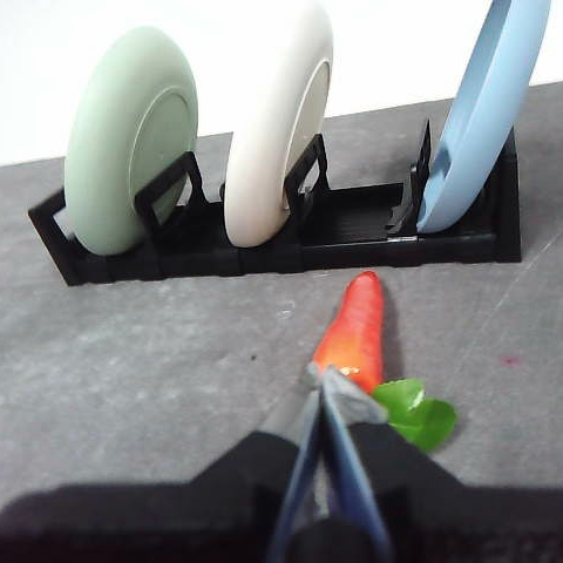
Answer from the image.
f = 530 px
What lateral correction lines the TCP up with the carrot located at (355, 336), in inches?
Right by 0.8 in.
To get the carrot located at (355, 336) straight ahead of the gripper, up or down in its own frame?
Down.
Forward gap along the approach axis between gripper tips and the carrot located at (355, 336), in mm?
147 mm.
